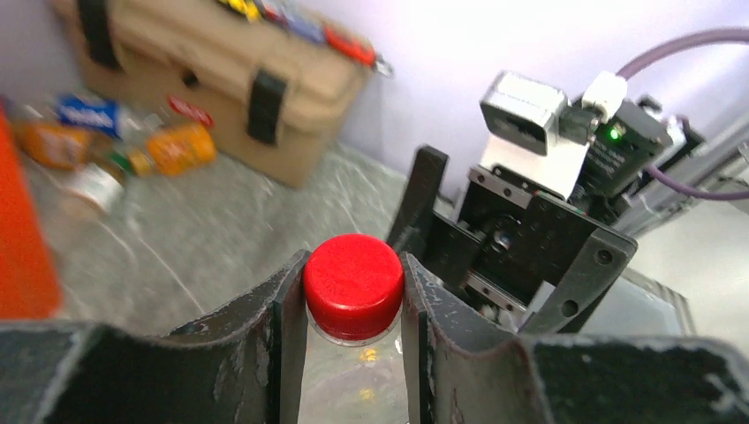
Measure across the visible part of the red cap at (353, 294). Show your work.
Actual size ≈ 3.4 cm
Opposite edges: (353, 234), (353, 341)
Size in pixels = 341 - 234 = 107 px
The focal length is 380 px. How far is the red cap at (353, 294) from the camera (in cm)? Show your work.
Distance from the camera = focal length * actual size / size in pixels = 380 * 3.4 / 107 = 12.1 cm
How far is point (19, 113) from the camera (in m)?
0.550
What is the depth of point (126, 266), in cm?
48.6
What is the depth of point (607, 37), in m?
0.567
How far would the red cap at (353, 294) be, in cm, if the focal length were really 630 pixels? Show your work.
Distance from the camera = focal length * actual size / size in pixels = 630 * 3.4 / 107 = 20.0 cm
